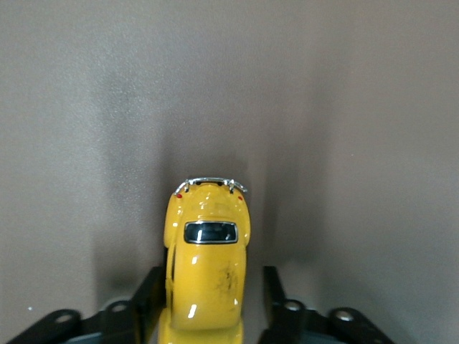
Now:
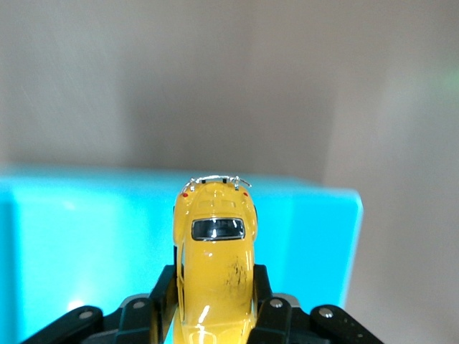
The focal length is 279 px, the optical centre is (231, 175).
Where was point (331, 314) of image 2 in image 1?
on the gripper
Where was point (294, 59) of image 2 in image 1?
[442, 187]
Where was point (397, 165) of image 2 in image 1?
out of view
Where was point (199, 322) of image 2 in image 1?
moved
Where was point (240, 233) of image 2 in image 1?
moved
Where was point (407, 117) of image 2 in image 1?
out of view
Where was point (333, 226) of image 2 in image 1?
out of view
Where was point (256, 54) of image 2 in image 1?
[382, 190]
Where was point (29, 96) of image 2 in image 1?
[35, 310]
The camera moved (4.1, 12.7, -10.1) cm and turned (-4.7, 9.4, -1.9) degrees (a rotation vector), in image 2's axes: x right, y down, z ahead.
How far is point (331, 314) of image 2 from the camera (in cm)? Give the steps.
In image 1: it moves with the camera, so can't triangulate
Estimated depth: about 10.5 cm
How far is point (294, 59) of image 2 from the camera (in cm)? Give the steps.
In image 1: (442, 187)
Lens distortion: small
Without the rotation = (442, 187) rotated by (4.7, -9.4, 1.9) degrees = (377, 170)
Disparity in y = 170 - 59 = 111 px
Pixels from centre = 170 - 175 = -5 px
Depth = (focal length * move down - pixels from centre * move ahead) / disparity = (279 * 12.7 - (-5) * (-10.1)) / 111 = (3543.3 - 50.5) / 111 = 3492.8 / 111 = 31.5 cm
